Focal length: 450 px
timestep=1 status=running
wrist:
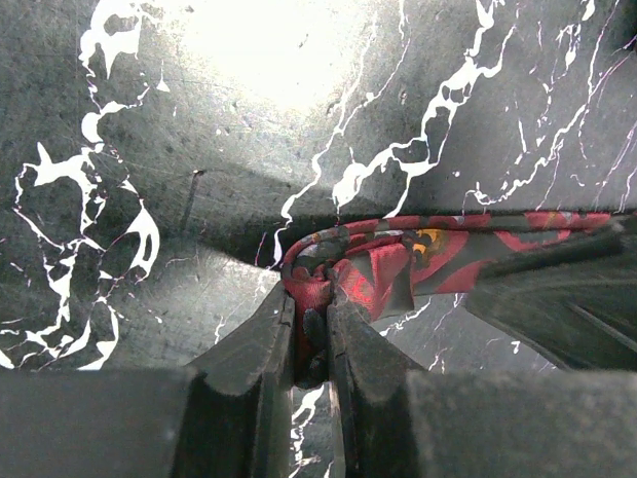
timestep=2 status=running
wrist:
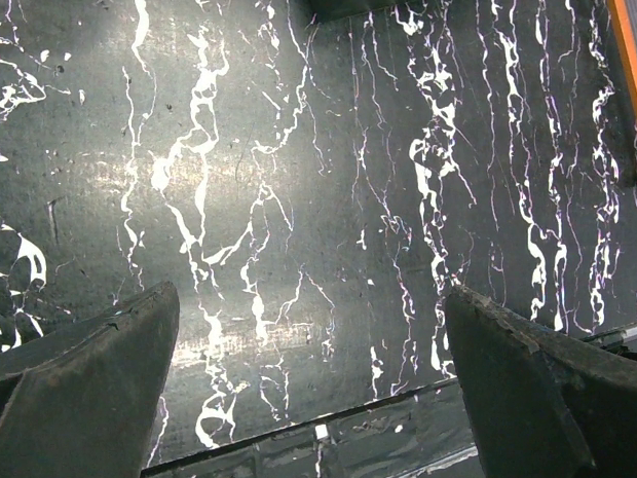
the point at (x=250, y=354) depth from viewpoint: 0.31 meters
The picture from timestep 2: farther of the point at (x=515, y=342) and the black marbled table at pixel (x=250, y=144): the black marbled table at pixel (x=250, y=144)
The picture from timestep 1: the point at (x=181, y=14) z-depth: 0.15 meters
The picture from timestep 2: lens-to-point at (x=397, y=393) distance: 0.37 meters
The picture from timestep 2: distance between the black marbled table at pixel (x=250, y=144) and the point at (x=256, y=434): 0.20 meters
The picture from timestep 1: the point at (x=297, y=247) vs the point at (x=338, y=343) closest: the point at (x=338, y=343)
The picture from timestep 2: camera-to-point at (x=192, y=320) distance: 0.29 meters
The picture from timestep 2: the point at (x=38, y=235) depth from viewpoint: 0.25 meters
